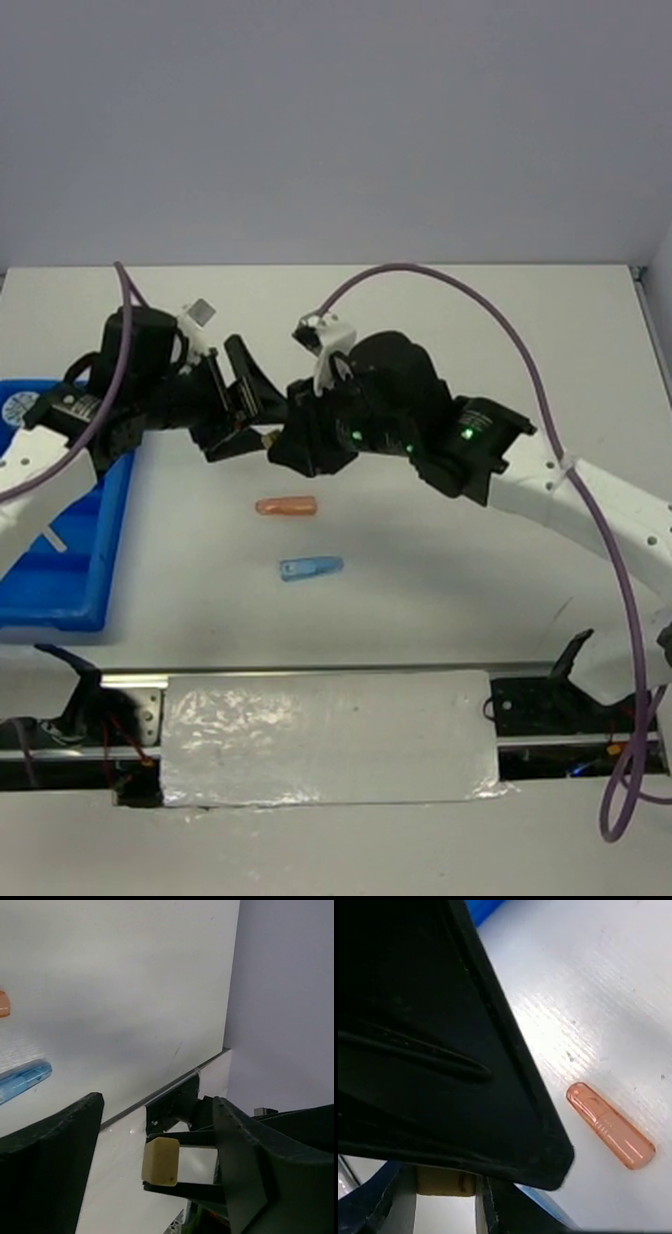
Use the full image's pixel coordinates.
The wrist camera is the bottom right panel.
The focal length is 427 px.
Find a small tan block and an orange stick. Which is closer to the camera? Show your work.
Small tan block: pixel (445, 1182), depth ≈ 13.5 cm
Orange stick: pixel (609, 1127), depth ≈ 34.0 cm
Compare the depths: 13.5 < 34.0
Closer to the camera: small tan block
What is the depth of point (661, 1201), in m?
0.328
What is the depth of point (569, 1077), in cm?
37.1
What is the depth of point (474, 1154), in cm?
10.3
